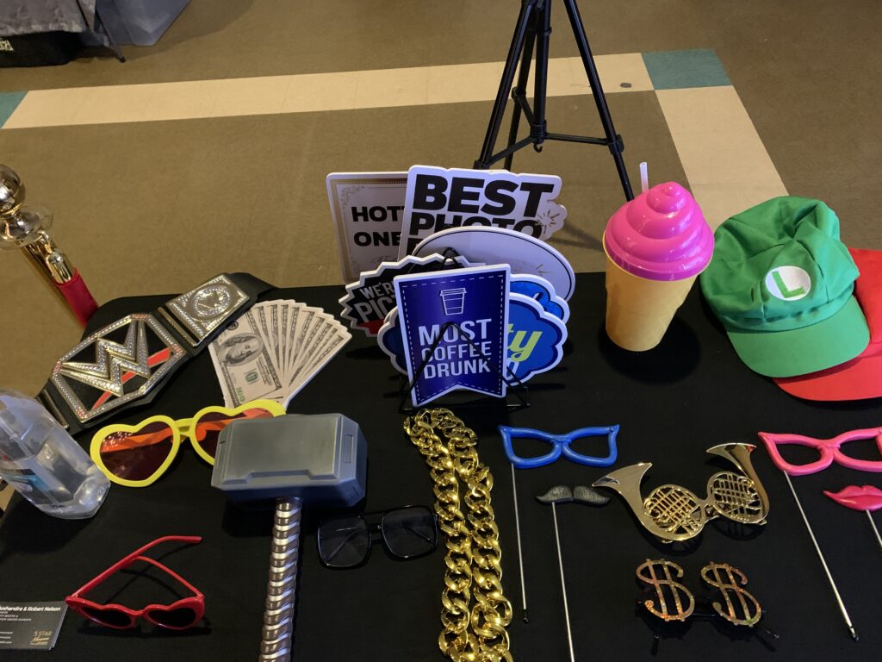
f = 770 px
Find the distance between the blue eyeglasses prop on stick at pixel (548,459) and the camera. I need it in meters.
Its depth is about 1.011 meters.
Quick one: depth of the green luigi cap at pixel (785,288) in meters?
Roughly 1.044 meters.
What depth does the camera see the gold french horn prop at pixel (686,505) at in meters?
Around 0.955 meters.
The pink and yellow cupcake cup at pixel (653,263) — depth in meters?
Close to 0.954 meters.
